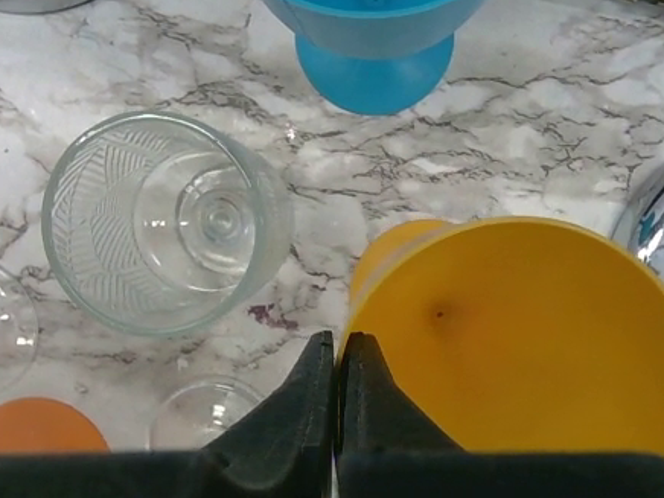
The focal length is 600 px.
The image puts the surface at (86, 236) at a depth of 0.194 m.
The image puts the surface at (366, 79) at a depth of 0.281 m.
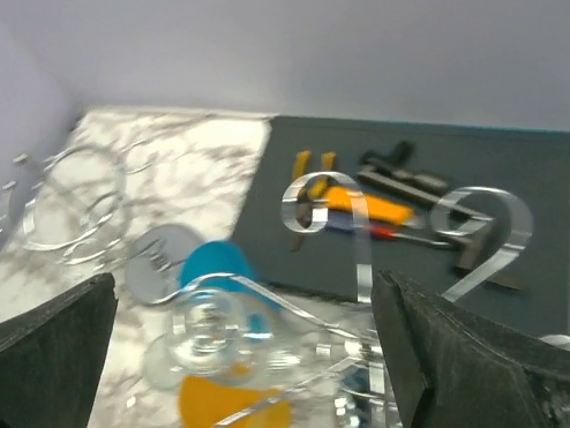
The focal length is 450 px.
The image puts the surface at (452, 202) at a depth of 0.605 m.
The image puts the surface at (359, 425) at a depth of 0.535 m.
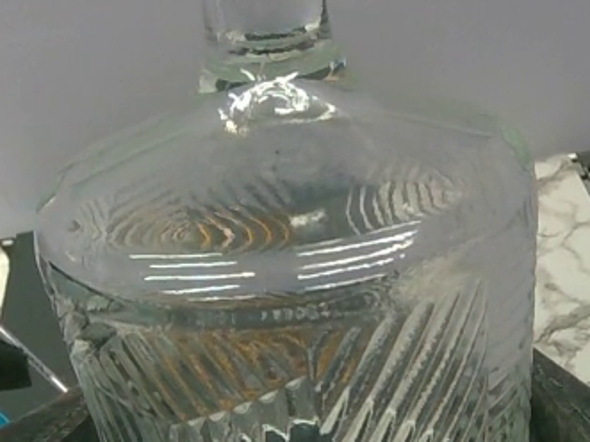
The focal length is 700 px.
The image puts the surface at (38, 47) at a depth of 0.678 m.
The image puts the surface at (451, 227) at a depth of 0.074 m.
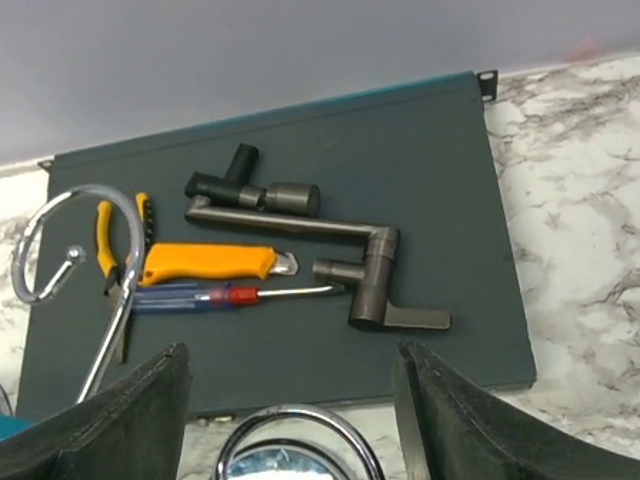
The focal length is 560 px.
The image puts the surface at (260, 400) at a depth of 0.440 m.
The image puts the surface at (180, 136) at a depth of 0.576 m.
